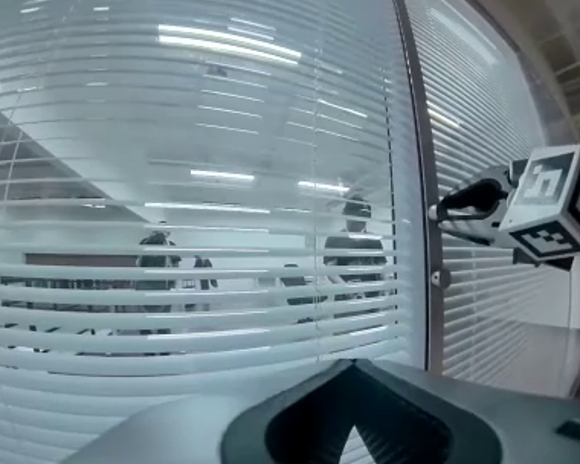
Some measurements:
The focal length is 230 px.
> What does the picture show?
A dark gripper is in front of a glass partition with white horizontal blinds, with figures dimly visible in the room behind and a marker-covered cube by a handle on the right.
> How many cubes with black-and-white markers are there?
There is one cube with black-and-white markers.
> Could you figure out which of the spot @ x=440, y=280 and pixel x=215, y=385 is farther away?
the spot @ x=440, y=280
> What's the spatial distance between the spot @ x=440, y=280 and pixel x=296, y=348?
about 0.213 m
